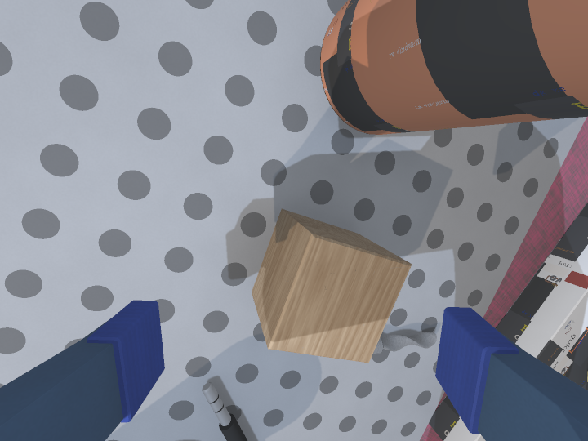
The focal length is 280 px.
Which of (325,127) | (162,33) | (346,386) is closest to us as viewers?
(162,33)

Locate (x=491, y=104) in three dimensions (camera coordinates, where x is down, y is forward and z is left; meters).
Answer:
(-0.030, 0.074, -0.052)

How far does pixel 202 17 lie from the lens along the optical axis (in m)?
0.122

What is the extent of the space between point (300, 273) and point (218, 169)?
6.8 cm

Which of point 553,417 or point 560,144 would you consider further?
point 560,144

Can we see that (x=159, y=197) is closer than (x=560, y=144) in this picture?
Yes

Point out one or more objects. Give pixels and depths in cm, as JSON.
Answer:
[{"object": "can", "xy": [455, 63], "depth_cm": 7.1}, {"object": "box", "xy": [544, 321], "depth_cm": 20.5}, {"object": "plug", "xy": [223, 415], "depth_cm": 16.4}, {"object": "cube", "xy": [325, 289], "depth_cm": 11.3}]

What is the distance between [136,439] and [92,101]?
0.590 feet

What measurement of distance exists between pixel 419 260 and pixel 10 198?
217 mm

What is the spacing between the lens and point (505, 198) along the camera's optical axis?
0.642ft

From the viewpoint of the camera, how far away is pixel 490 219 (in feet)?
0.644

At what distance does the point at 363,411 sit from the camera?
0.676 feet

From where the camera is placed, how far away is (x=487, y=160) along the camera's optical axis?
18.3 centimetres

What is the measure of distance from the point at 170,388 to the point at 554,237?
294 millimetres

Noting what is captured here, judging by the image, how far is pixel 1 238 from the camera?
0.396ft

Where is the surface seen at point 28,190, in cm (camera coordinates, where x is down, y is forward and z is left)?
(-1.3, 11.9, 11.2)

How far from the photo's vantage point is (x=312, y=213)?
158 mm

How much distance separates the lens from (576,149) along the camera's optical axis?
8.13 inches
